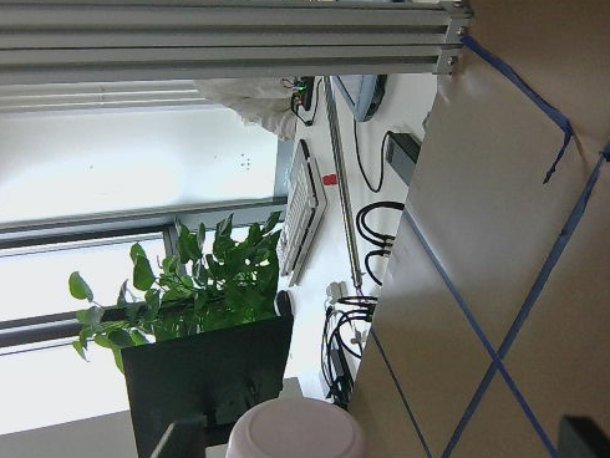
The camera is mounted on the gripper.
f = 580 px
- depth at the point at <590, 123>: 424 mm
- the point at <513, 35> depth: 494 mm
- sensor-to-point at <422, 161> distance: 679 mm
